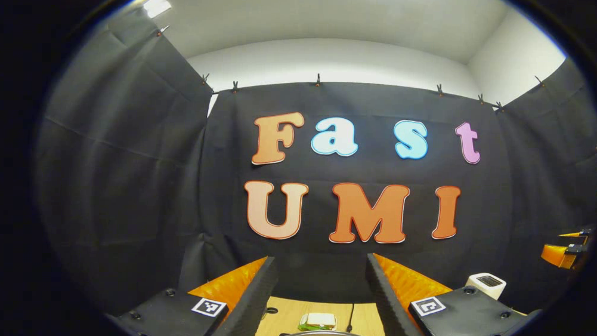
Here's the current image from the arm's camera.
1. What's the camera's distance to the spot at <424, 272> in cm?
63.5
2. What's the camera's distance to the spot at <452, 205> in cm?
68.1
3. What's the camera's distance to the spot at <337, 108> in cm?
95.1
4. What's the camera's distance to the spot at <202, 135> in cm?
104.8
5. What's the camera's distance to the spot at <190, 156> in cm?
92.7
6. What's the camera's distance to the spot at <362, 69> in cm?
141.8
